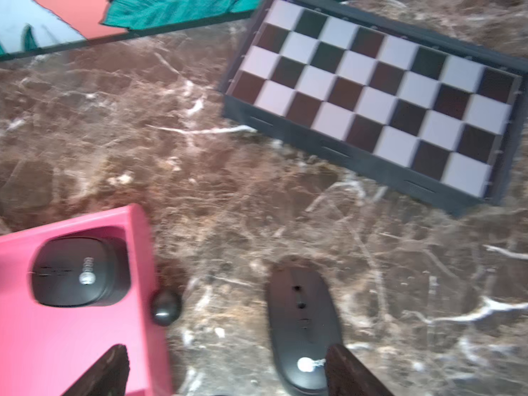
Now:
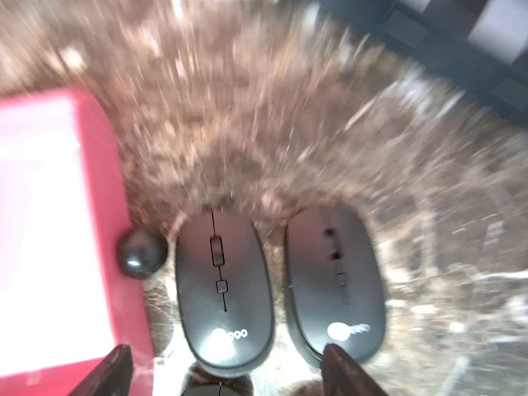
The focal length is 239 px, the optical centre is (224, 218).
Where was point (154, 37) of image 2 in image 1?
[176, 162]
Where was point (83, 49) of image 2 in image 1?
[131, 172]
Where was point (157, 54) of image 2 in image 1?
[178, 172]
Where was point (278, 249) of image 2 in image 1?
[263, 302]
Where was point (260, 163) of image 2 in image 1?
[248, 240]
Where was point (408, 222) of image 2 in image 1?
[361, 278]
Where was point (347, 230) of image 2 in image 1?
[310, 286]
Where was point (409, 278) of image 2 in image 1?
[369, 323]
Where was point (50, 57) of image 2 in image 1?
[110, 178]
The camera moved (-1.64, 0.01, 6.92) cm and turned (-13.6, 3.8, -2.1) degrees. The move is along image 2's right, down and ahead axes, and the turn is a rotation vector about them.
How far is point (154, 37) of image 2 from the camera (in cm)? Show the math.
In image 1: (176, 162)
Lens distortion: small, but non-square pixels can throw off triangulation
Depth by eye ≈ 16.4 cm
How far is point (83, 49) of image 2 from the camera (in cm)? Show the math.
In image 1: (131, 172)
Lens distortion: small, but non-square pixels can throw off triangulation
Depth by eye ≈ 16.5 cm
